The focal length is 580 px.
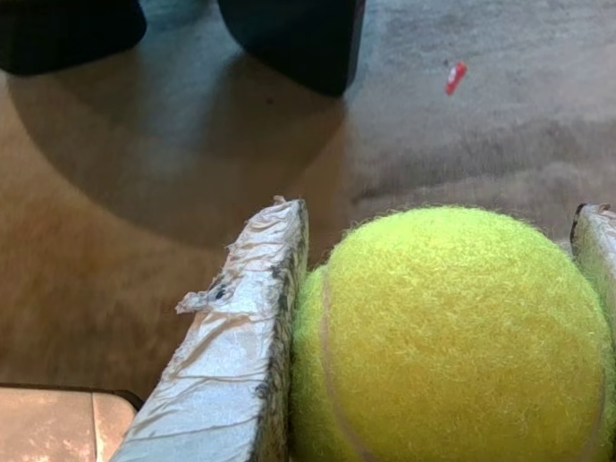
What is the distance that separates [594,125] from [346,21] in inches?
16.55

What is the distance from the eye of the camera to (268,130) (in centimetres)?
90.9

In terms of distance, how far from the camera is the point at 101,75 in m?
0.998

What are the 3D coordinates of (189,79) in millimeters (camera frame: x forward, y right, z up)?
(975, -187, 244)

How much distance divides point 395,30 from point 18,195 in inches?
25.24

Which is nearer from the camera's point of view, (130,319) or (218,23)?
(130,319)

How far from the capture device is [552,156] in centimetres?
82.8

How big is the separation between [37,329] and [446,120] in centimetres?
64.3

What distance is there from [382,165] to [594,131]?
0.336 metres

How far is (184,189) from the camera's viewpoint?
87.1cm

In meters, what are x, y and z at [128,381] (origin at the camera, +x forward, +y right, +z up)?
(0.744, -0.220, -0.188)

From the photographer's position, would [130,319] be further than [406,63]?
No

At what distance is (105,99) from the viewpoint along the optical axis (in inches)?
38.24

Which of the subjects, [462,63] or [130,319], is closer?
[130,319]

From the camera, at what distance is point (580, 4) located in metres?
0.976

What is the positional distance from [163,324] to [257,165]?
0.876 ft

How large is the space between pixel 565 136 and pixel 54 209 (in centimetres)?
76.2

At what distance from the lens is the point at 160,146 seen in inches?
36.01

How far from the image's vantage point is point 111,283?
0.812 m

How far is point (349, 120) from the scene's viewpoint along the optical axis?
0.902 metres

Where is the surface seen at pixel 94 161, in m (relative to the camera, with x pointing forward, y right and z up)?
(0.914, -0.313, 0.102)
